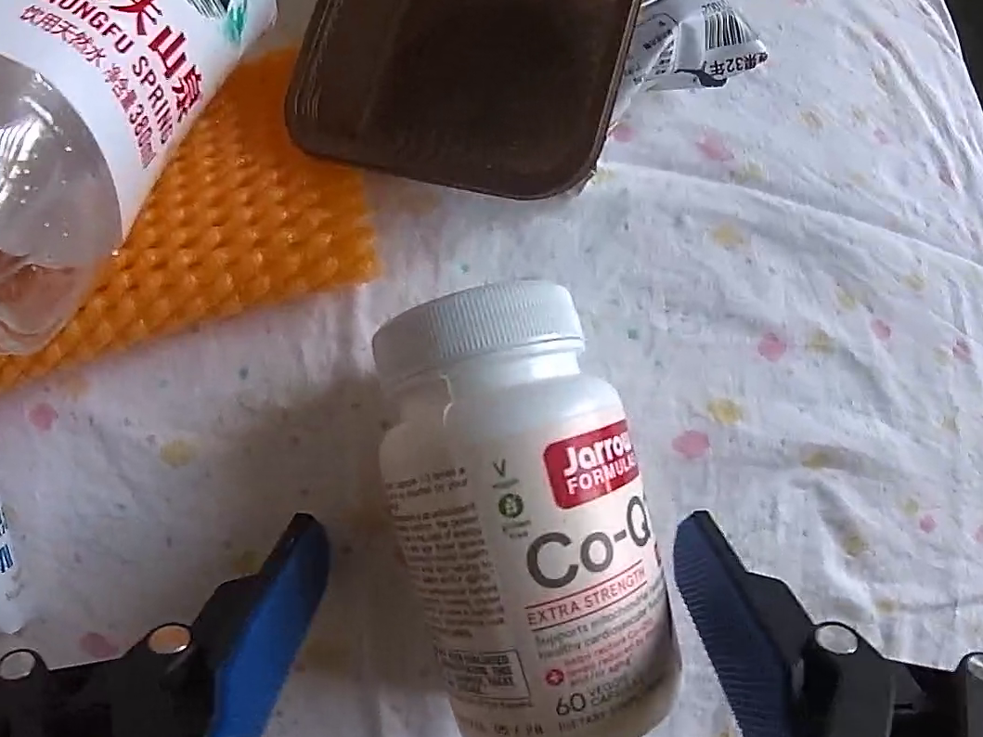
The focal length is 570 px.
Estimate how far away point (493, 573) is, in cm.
8.3
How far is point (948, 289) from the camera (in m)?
0.162
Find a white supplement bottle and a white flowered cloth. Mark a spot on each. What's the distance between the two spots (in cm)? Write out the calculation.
White supplement bottle: at (506, 463), depth ≈ 8.4 cm
White flowered cloth: at (784, 257), depth ≈ 14.9 cm
Difference across the image ≈ 9.7 cm
Depth difference = 14.9 − 8.4 = 6.5 cm
Total distance = √(difference across the image² + depth difference²) = √(9.7² + 6.5²) = 11.7 cm
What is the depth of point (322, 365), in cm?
12.6
